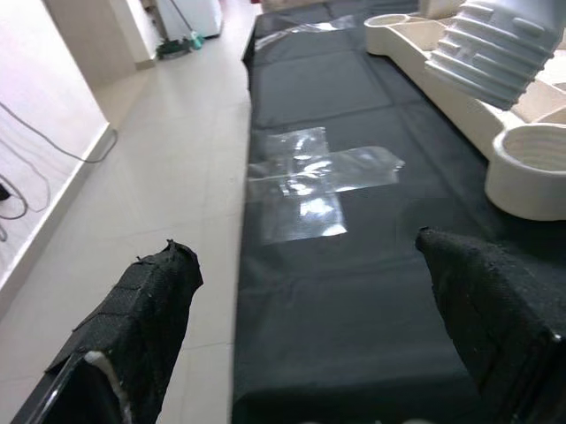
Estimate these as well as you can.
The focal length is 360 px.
Input: Distance of the spot at pixel x=487, y=15 from the lens?
[A] 8.4 cm
[B] 14.7 cm
Output: [B] 14.7 cm
Input: The spot at pixel x=368, y=268 vs the spot at pixel x=493, y=358: how much deeper into the scene is the first?
[A] 14.2 cm
[B] 7.4 cm
Output: [A] 14.2 cm
Input: What's the distance from my viewpoint to the spot at pixel x=331, y=103?
[A] 127.8 cm
[B] 21.7 cm
[C] 70.7 cm
[D] 39.1 cm
Output: [D] 39.1 cm
Input: I'm trying to tell which is farther from the camera, the spot at pixel x=423, y=125 or the spot at pixel x=404, y=358.
[A] the spot at pixel x=423, y=125
[B] the spot at pixel x=404, y=358
Output: [A] the spot at pixel x=423, y=125
